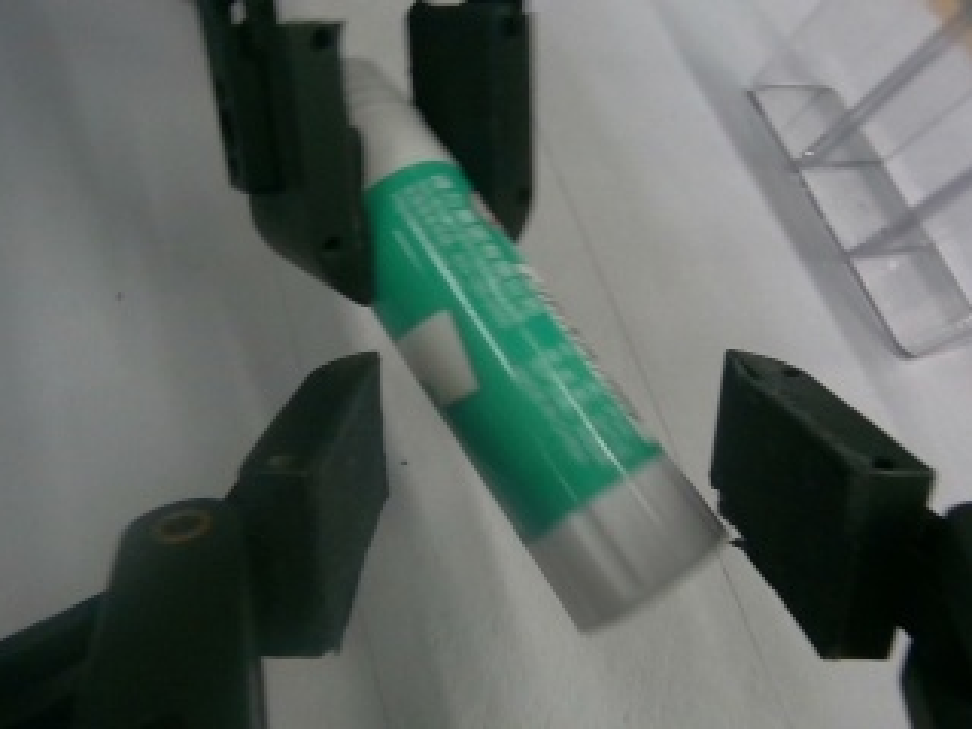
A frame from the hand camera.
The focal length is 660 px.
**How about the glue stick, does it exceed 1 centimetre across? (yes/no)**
Yes

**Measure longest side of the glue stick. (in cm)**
Around 7.6 centimetres, longest side.

